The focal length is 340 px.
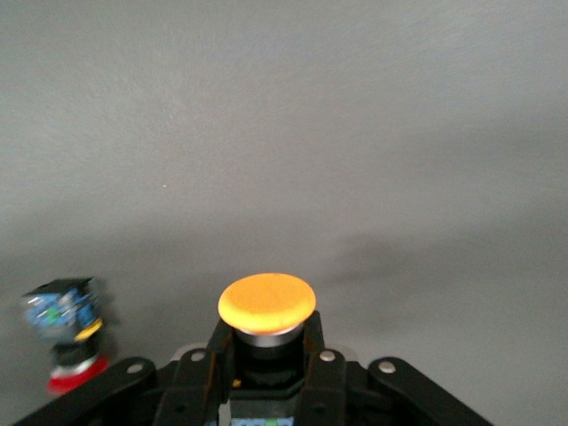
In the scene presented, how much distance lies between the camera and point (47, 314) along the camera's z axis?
24.5cm

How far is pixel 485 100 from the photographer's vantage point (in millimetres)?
210

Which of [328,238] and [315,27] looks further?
[328,238]

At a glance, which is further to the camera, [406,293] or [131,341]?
[131,341]

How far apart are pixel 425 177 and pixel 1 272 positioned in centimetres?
33.2

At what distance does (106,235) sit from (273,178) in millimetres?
135

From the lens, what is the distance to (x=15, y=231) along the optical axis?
26.2cm

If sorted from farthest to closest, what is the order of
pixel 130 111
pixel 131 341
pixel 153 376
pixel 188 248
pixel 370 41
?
pixel 131 341
pixel 188 248
pixel 130 111
pixel 370 41
pixel 153 376

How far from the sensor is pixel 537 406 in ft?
0.866

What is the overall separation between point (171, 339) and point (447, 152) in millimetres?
249

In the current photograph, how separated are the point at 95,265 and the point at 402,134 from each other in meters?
0.245

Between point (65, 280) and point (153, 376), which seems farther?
point (65, 280)

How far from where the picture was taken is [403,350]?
26.1 centimetres

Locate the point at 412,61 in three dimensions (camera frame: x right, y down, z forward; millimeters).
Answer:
(77, -93, 208)

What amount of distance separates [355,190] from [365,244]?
0.129ft

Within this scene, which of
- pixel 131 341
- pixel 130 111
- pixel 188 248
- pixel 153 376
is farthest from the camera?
pixel 131 341

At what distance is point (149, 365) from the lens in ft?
0.369

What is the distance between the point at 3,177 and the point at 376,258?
279 mm

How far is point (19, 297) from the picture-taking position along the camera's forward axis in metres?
0.278

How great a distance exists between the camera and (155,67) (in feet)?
0.728

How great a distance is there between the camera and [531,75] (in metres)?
0.205

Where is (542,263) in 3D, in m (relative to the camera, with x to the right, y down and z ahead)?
(0.176, 0.034, 0.234)

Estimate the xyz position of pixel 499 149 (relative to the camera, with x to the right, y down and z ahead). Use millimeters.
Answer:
(135, -41, 217)
